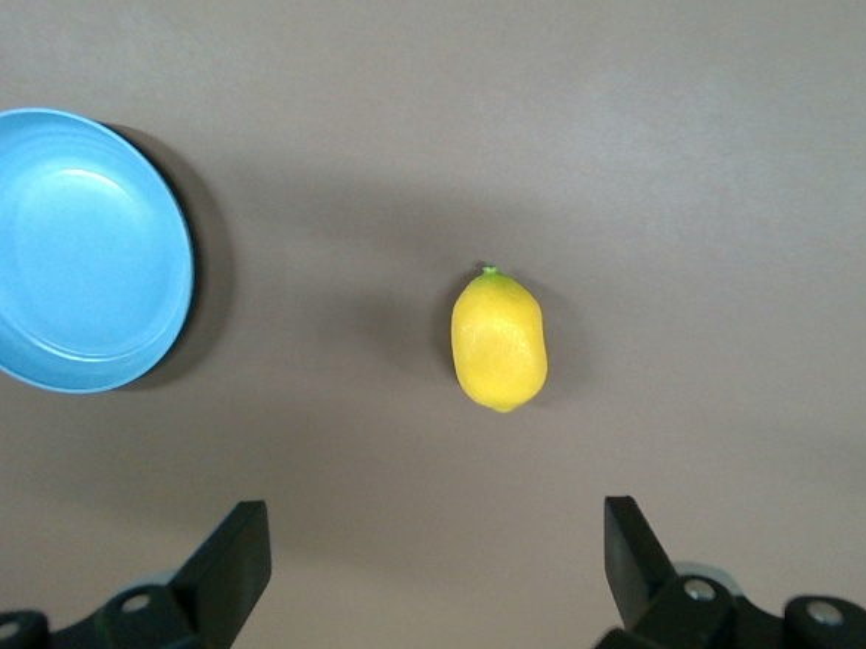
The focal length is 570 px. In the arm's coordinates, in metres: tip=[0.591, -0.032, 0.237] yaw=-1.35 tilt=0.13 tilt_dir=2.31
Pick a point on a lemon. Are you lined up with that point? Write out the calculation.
Lemon: pixel (500, 341)
Where the gripper would land: (488, 346)
Error right in the image ≈ 0.008 m
Error up in the image ≈ 0.003 m
Image right, in the arm's axes = (cos(yaw), sin(yaw)) = (cos(-1.35), sin(-1.35)) = (0.219, -0.976)
Image up, in the arm's axes = (-sin(yaw), cos(yaw)) = (0.976, 0.219)
Move = error right × image right + error up × image up = 0.008 × (0.219, -0.976) + 0.003 × (0.976, 0.219) = (0.005, -0.007) m
New position = tip + move = (0.591, -0.032) + (0.005, -0.007) = (0.596, -0.039) m
Length of the move = √(0.005² + (-0.007)²) = 0.009 m
Lined up (within 0.02 m)? 0.009 < 0.02, so yes
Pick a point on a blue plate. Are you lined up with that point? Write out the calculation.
Blue plate: pixel (81, 248)
Where the gripper would land: (488, 346)
Error right in the image ≈ -0.295 m
Error up in the image ≈ 0.054 m
Image right, in the arm's axes = (cos(yaw), sin(yaw)) = (cos(-1.35), sin(-1.35)) = (0.219, -0.976)
Image up, in the arm's axes = (-sin(yaw), cos(yaw)) = (0.976, 0.219)
Move = error right × image right + error up × image up = -0.295 × (0.219, -0.976) + 0.054 × (0.976, 0.219) = (-0.012, 0.300) m
New position = tip + move = (0.591, -0.032) + (-0.012, 0.300) = (0.579, 0.268) m
Length of the move = √((-0.012)² + 0.300²) = 0.300 m
Lined up (within 0.02 m)? 0.300 ≥ 0.02, so no
